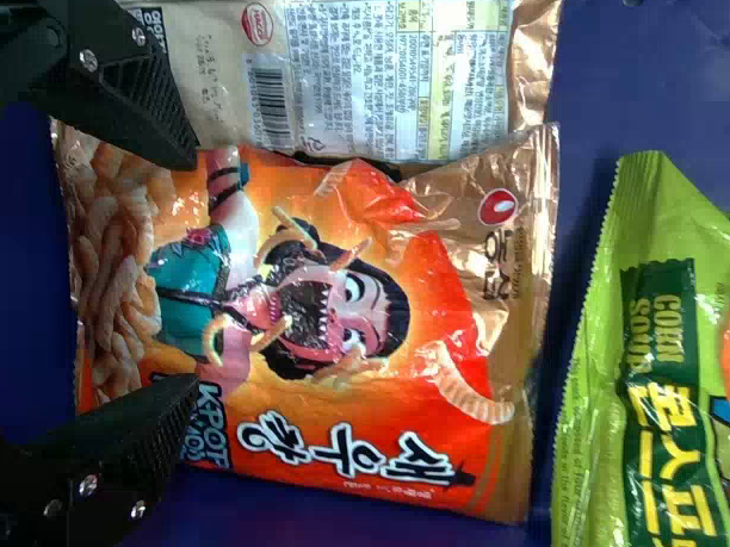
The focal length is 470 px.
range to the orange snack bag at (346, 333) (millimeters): 175
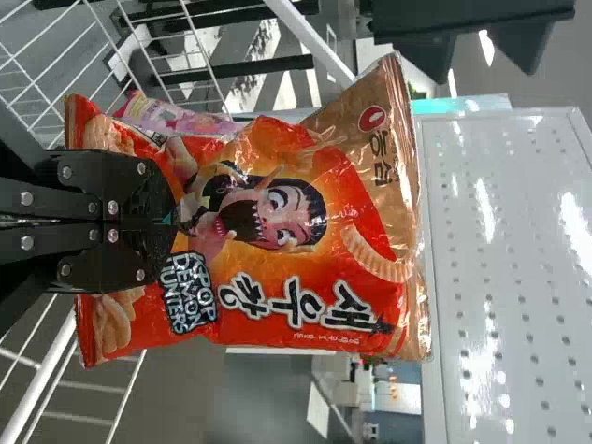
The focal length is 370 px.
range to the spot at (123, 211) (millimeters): 137
